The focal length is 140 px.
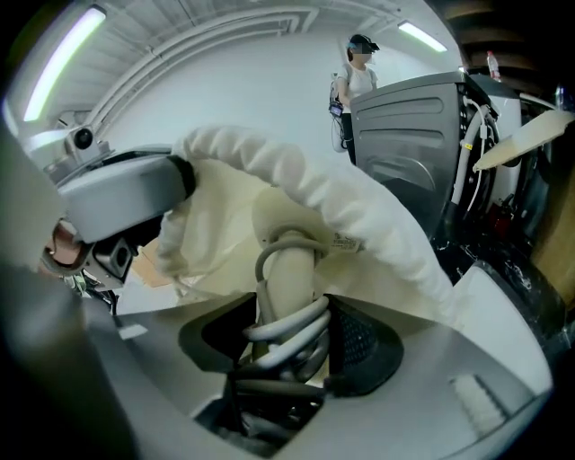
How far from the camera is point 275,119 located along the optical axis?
4.591 feet

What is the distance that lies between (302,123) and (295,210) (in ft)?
6.12

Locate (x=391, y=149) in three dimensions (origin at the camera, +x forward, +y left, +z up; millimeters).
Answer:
(394, -377, 290)

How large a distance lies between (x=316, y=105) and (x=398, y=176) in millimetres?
1633

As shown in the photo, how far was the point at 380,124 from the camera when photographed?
385 mm

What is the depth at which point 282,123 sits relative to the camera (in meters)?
1.43

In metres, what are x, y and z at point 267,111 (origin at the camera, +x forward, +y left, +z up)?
(1.342, 0.274, 1.405)

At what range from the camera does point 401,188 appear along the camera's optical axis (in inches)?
10.59

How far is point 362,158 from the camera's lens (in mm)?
580

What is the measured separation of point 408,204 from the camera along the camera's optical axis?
216 millimetres

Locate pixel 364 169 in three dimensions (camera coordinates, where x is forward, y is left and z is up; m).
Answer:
(0.599, -0.372, 0.291)

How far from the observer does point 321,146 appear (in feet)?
5.25

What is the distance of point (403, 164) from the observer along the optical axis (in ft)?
1.21

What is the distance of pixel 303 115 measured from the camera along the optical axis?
139.8 centimetres

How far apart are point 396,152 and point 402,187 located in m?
0.23
